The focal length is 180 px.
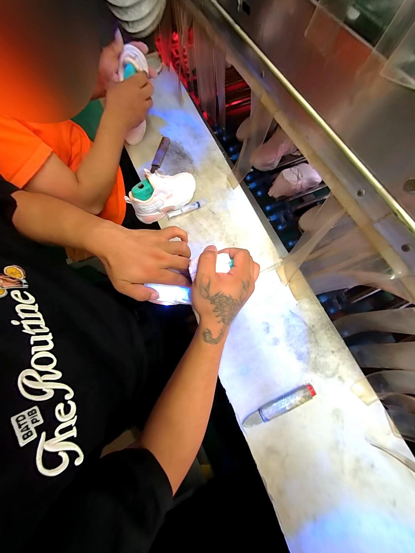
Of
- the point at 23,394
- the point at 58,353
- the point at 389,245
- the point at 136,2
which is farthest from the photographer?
the point at 136,2

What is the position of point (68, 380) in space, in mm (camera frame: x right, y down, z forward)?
(-175, 131, 221)

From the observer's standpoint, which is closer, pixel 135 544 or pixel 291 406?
pixel 135 544

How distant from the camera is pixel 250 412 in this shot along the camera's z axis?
370 millimetres

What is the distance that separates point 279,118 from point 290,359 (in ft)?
1.68

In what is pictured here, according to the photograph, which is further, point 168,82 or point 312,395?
point 168,82

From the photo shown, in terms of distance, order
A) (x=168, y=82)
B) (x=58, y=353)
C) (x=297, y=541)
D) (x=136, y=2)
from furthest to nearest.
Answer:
(x=168, y=82) → (x=136, y=2) → (x=297, y=541) → (x=58, y=353)

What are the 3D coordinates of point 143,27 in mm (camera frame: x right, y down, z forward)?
(-204, -796, 561)

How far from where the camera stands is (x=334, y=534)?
31.4 cm

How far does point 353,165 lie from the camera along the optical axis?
0.26 m

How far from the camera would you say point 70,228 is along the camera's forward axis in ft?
0.89

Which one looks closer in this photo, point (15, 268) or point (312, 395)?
point (15, 268)

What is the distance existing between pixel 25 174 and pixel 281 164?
716mm

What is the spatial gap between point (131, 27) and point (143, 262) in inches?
32.55

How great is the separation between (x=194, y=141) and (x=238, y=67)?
0.789 feet

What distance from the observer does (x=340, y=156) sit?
0.27m

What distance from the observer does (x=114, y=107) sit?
42.8 cm

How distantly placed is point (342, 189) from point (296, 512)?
0.57m

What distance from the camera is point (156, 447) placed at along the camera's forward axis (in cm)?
24.0

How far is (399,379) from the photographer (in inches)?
13.09

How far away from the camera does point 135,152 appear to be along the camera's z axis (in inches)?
23.98

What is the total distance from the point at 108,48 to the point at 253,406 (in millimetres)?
900

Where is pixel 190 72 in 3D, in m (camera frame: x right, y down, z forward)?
(-0.072, -0.879, 0.756)
